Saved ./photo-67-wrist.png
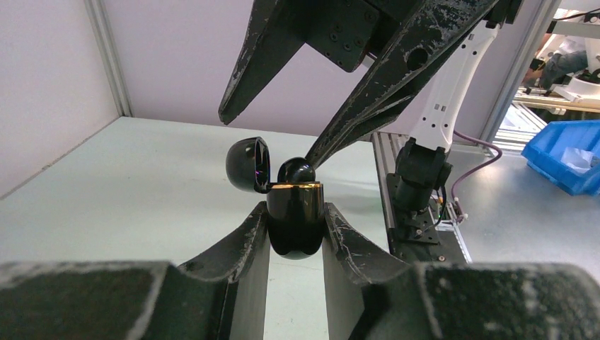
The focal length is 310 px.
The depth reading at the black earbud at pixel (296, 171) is 12 centimetres.
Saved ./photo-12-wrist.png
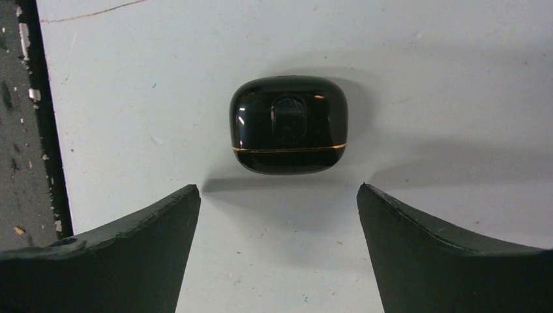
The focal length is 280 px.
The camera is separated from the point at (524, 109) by 14 centimetres.
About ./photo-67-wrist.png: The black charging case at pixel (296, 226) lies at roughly 11 centimetres from the camera.
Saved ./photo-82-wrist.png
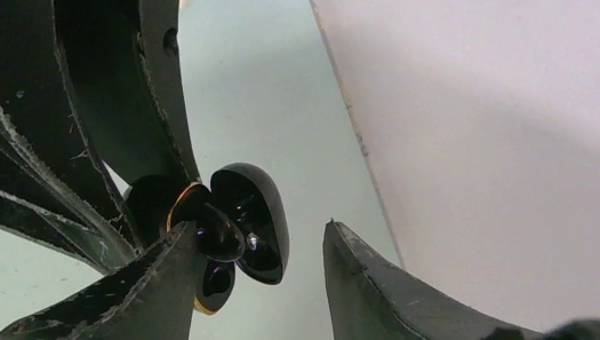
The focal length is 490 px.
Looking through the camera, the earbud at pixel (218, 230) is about 15 centimetres away.
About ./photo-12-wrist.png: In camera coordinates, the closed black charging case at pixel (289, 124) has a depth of 12 centimetres.
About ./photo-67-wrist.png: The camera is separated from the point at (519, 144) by 85 centimetres.
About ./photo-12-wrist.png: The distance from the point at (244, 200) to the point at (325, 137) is 6 centimetres.
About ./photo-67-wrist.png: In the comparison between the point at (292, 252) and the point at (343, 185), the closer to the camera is the point at (292, 252).
